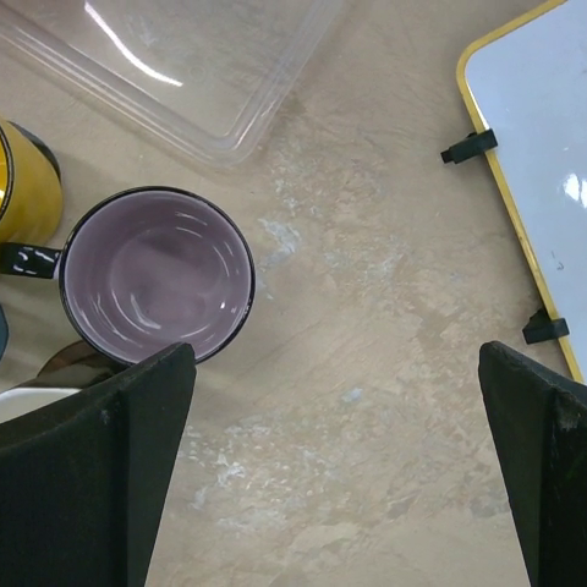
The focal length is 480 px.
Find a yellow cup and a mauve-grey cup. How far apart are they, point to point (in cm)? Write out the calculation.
Yellow cup: pixel (1, 207), depth ≈ 21.6 cm
Mauve-grey cup: pixel (158, 272), depth ≈ 30.7 cm
Difference across the image ≈ 4.5 cm
Depth difference = 30.7 − 21.6 = 9.1 cm
Total distance = √(difference across the image² + depth difference²) = √(4.5² + 9.1²) = 10.2 cm
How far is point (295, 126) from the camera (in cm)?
33.5
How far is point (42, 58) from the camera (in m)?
0.296
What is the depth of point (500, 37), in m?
0.320
